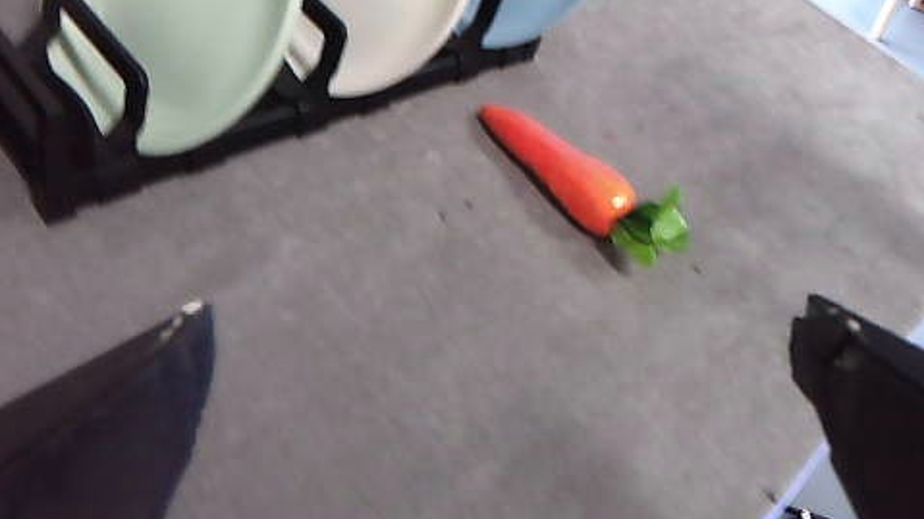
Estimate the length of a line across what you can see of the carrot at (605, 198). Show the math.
Physical size ~ 14.1 cm
Edge pixels: (506, 150), (688, 239)
Size in the image = sqrt((688 - 506)**2 + (239 - 150)**2) = 203 px
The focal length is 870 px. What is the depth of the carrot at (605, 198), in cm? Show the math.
Distance from the camera = focal length * physical size / size in the image = 870 * 14.1 / 203 = 60.4 cm
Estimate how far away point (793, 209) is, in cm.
70.0
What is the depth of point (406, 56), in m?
0.56
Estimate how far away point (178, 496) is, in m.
0.39
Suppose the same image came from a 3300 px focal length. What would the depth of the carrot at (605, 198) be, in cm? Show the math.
Distance from the camera = focal length * physical size / size in the image = 3300 * 14.1 / 203 = 229.2 cm
